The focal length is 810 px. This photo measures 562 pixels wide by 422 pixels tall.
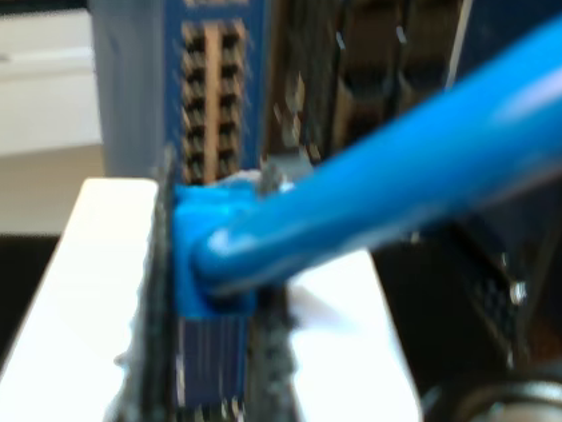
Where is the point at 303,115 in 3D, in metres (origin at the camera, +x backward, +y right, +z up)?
(-0.362, 0.010, 0.043)

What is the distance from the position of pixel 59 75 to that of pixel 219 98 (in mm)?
2758

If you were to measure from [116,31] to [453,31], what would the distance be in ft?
0.582

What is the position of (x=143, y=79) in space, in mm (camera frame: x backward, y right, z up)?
(-372, -63, 61)

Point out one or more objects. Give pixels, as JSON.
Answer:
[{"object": "cable", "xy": [429, 150]}]

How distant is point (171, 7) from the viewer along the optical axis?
31.6 centimetres

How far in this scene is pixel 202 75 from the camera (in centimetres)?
33.8

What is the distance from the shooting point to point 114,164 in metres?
0.533

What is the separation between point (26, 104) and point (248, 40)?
8.996ft

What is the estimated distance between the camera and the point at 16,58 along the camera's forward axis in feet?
9.456

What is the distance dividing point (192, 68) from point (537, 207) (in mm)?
307

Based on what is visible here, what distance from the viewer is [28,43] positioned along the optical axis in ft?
9.485

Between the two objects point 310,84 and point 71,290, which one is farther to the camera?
point 310,84

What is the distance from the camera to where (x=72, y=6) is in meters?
1.002

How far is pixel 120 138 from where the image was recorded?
1.562 ft

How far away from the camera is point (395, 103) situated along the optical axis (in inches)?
14.50

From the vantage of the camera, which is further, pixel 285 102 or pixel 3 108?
pixel 3 108

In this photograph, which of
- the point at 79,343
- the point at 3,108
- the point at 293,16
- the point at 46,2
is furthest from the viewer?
the point at 3,108
